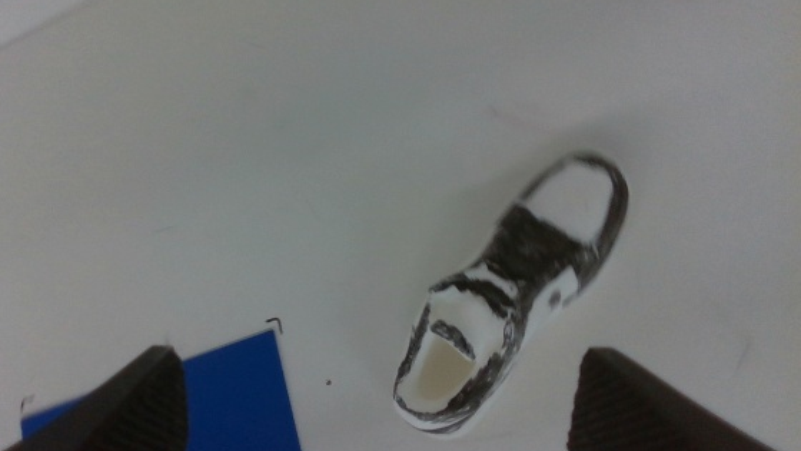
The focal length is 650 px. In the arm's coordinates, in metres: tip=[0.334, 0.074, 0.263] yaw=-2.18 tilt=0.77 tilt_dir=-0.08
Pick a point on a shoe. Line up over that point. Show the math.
Shoe: at (508, 299)
Spot straight below the gripper: (566, 407)
Offset right in the image ≈ -0.012 m
Offset up in the image ≈ 0.045 m
Image right, in the arm's axes = (cos(yaw), sin(yaw)) = (cos(-2.18), sin(-2.18)) = (-0.572, -0.820)
Image up, in the arm's axes = (-sin(yaw), cos(yaw)) = (0.820, -0.572)
Move = offset right · image right + offset up · image up = -0.012 · (-0.572, -0.820) + 0.045 · (0.820, -0.572) = (0.044, -0.016) m
Target = tip + move = (0.334, 0.074) + (0.044, -0.016) = (0.378, 0.058) m
Length of the move = √(0.044² + (-0.016)²) = 0.047 m
Lined up before moving (within 0.02 m)? 0.047 ≥ 0.02, so no
